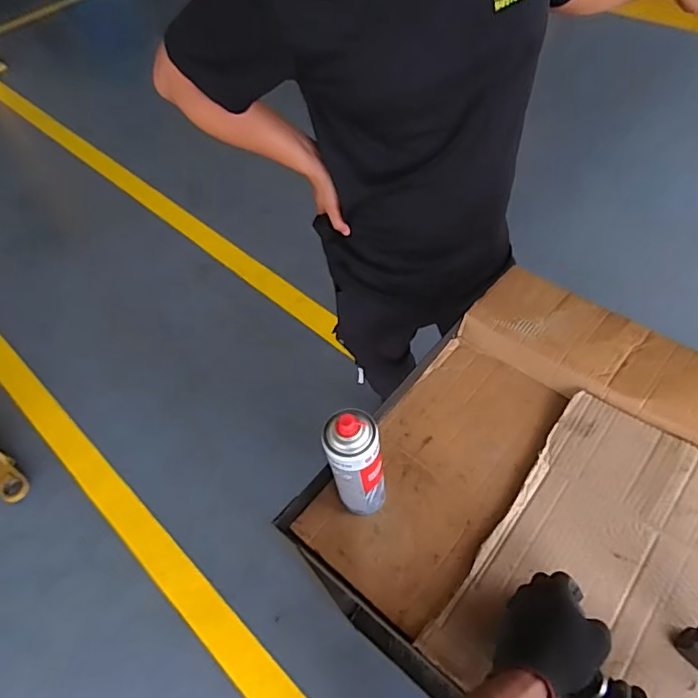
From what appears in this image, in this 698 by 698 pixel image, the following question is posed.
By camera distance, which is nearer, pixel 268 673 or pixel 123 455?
pixel 268 673

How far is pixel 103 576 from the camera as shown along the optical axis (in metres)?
1.51

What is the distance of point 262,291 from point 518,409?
4.911ft

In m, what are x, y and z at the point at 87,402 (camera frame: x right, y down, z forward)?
(-1.036, 0.213, 2.058)

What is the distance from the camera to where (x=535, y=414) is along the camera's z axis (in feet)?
2.56

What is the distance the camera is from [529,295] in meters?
0.86

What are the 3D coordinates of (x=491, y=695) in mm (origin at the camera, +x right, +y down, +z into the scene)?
(120, 292, 438)

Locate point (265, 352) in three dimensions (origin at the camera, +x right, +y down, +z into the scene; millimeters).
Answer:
(-328, 12, 2034)

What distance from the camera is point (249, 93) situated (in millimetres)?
771

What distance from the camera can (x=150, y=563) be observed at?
1520mm

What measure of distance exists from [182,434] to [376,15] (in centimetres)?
164.1

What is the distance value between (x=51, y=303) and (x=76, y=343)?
0.769 ft

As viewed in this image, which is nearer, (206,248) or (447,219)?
(447,219)

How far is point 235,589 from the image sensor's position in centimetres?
146.2

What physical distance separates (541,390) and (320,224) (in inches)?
18.71

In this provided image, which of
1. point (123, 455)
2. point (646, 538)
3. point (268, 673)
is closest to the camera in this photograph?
point (646, 538)

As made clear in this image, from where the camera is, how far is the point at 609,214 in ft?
8.09

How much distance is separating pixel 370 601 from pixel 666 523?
0.39 m

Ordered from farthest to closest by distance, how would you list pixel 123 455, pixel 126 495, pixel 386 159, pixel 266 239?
pixel 266 239 → pixel 123 455 → pixel 126 495 → pixel 386 159

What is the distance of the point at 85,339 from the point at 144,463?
65.4cm

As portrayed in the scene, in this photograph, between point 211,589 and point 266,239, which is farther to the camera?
point 266,239

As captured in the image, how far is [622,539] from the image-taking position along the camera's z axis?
0.67 m

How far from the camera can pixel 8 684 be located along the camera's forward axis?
1.39 metres
